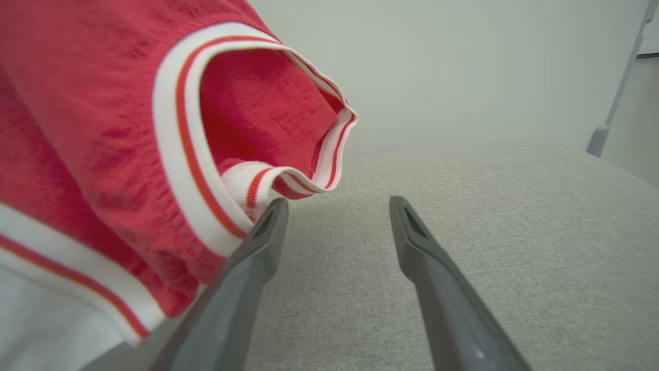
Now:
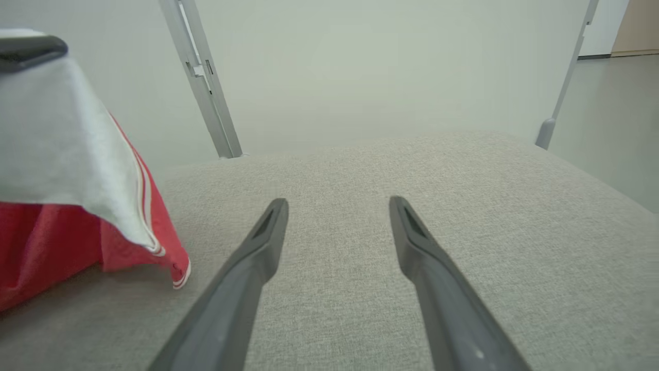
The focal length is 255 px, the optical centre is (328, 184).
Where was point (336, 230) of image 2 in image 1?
[385, 256]
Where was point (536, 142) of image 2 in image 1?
[587, 150]
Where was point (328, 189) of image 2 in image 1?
[371, 208]
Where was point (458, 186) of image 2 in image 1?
[519, 208]
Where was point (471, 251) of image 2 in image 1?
[545, 288]
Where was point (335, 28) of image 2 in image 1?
[371, 34]
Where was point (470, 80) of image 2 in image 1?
[515, 85]
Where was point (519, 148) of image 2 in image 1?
[582, 163]
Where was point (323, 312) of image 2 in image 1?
[378, 355]
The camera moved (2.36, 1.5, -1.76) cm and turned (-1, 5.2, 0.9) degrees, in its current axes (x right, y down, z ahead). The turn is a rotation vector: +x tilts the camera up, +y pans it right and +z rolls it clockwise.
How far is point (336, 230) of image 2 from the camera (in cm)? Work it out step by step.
In image 1: (385, 256)
Lens distortion: small
Corrected for the turn = (385, 256) rotated by (1, -5.2, -0.9) degrees = (362, 249)
Disparity in x = 362 − 336 = 26 px
Pixels from centre = 362 − 328 = 34 px
Depth = (focal length × move right − pixels from centre × move ahead) ÷ disparity = (255 × 2.36 − 34 × (-1.76)) ÷ 26 = (601.8 − (-59.84)) ÷ 26 = 661.64 ÷ 26 = 25.4 cm
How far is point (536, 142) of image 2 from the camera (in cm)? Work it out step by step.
In image 1: (587, 150)
Lens distortion: too large to triangulate
Estimated depth ≈ 80.5 cm
